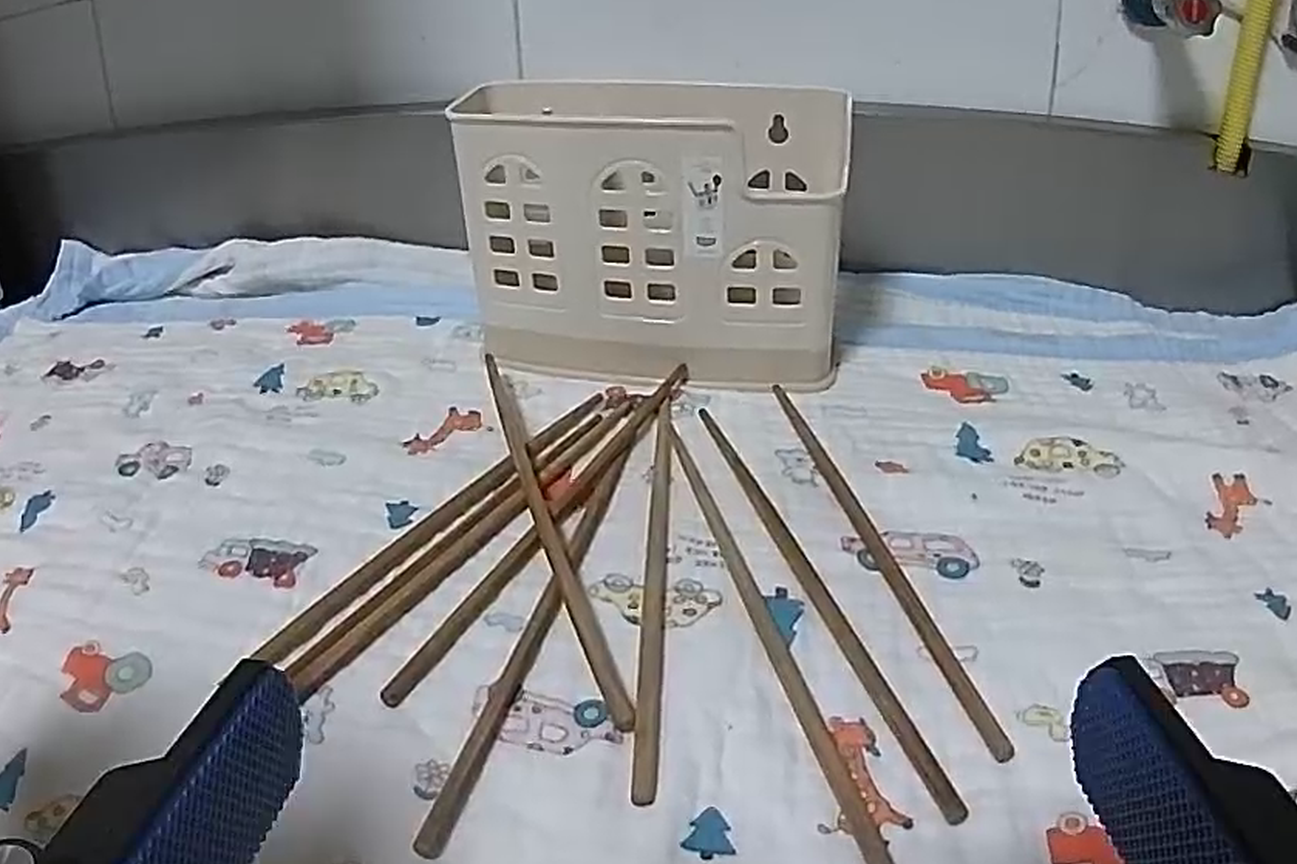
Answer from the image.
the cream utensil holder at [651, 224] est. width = 0.19 metres
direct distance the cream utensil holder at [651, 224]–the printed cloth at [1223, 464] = 0.31 metres
